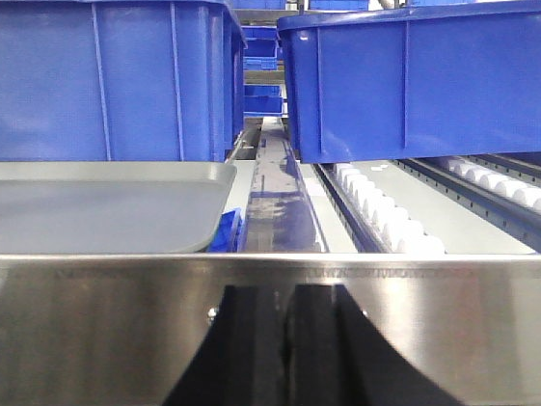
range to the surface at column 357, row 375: 0.077 m
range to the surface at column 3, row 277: 0.193 m
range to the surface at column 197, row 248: 0.267 m
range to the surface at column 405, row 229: 0.319 m
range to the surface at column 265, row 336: 0.089 m
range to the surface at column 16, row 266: 0.191 m
